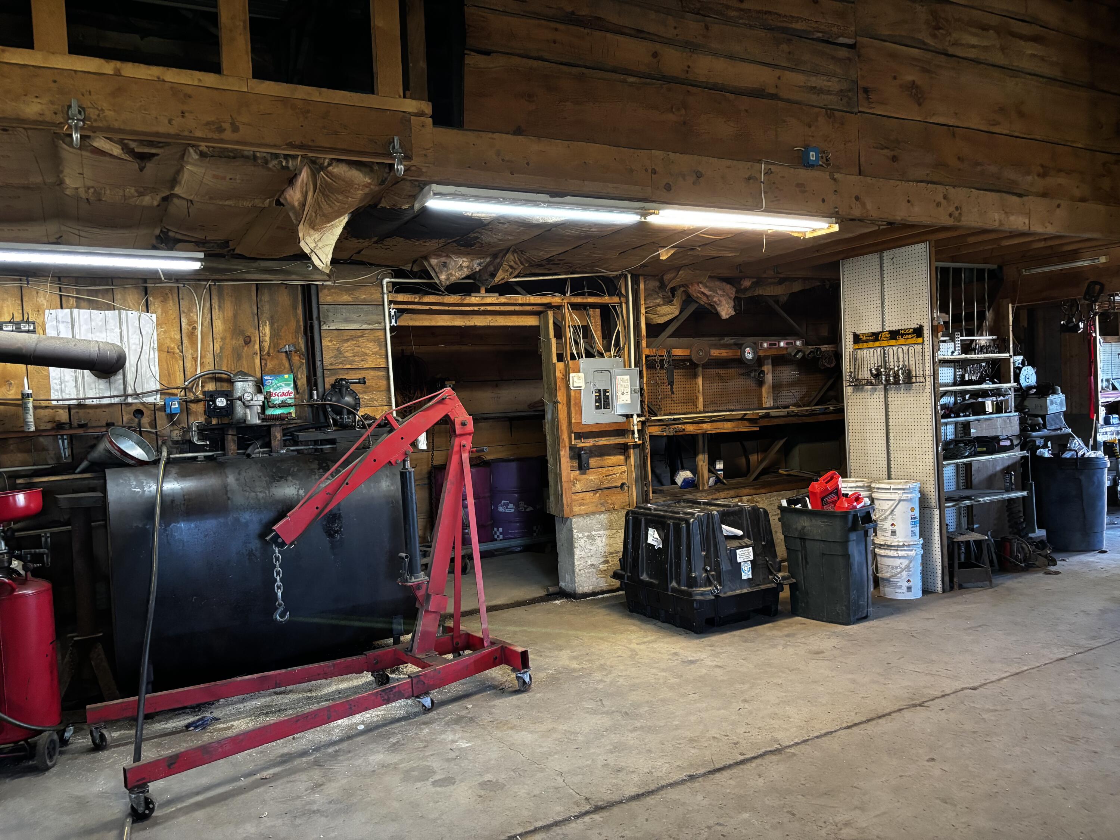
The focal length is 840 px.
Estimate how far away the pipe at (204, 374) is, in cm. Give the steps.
Endpoints: (184, 382), (233, 375)
Actual size: about 27.8 cm
Size in the image = sqrt((233 - 184)^2 + (382 - 375)^2) = 49 px
Depth = focal length * actual size / size in the image = 840 * 27.8 / 49 = 476.6 cm
